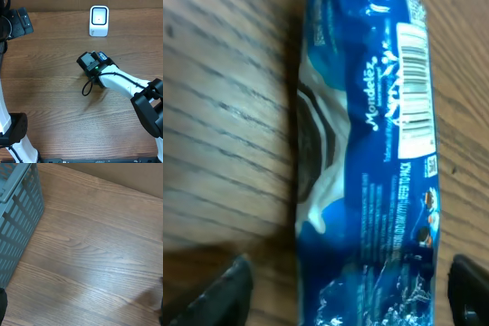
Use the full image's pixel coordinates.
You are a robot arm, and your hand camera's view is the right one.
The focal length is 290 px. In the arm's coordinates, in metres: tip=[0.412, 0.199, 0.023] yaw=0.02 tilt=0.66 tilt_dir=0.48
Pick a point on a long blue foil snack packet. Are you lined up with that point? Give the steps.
Long blue foil snack packet: pixel (365, 182)
Where the gripper would land if it went straight down: (348, 269)
Gap right in the image ≈ 0.001 m
Gap up in the image ≈ 0.030 m
Image right, in the arm's axes = (cos(yaw), sin(yaw)) = (cos(0.02), sin(0.02)) = (1.000, 0.020)
Image up, in the arm's axes = (-sin(yaw), cos(yaw)) = (-0.020, 1.000)
Move = gap right · image right + gap up · image up = 0.001 · (1.000, 0.020) + 0.030 · (-0.020, 1.000) = (0.000, 0.030) m
Target = tip + move = (0.412, 0.199) + (0.000, 0.030) = (0.412, 0.229) m
Length of the move = √(0.000² + 0.030²) = 0.030 m
Lined up (within 0.02 m)? 0.030 ≥ 0.02, so no
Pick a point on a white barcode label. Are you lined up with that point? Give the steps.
White barcode label: pixel (415, 86)
Where the gripper would land if it went straight down: (348, 269)
Gap right in the image ≈ 0.017 m
Gap up in the image ≈ 0.058 m
Image right, in the arm's axes = (cos(yaw), sin(yaw)) = (cos(0.02), sin(0.02)) = (1.000, 0.020)
Image up, in the arm's axes = (-sin(yaw), cos(yaw)) = (-0.020, 1.000)
Move = gap right · image right + gap up · image up = 0.017 · (1.000, 0.020) + 0.058 · (-0.020, 1.000) = (0.016, 0.058) m
Target = tip + move = (0.412, 0.199) + (0.016, 0.058) = (0.428, 0.257) m
Length of the move = √(0.016² + 0.058²) = 0.060 m
Lined up (within 0.02 m)? 0.060 ≥ 0.02, so no
